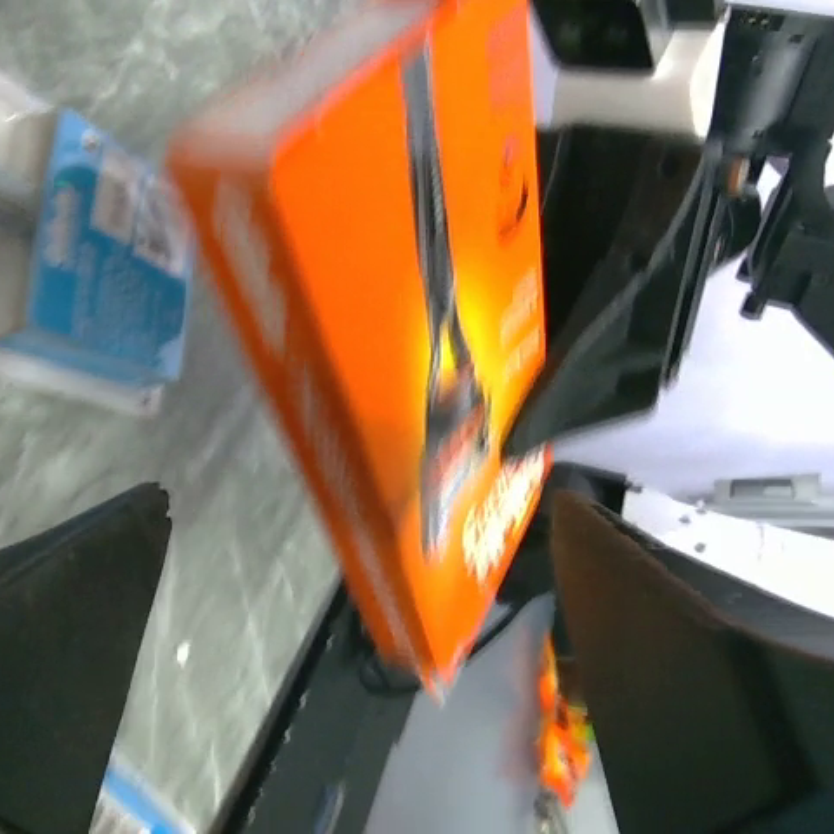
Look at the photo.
Am I, at my fingertips, closer than 9 centimetres to the orange pack?
Answer:
yes
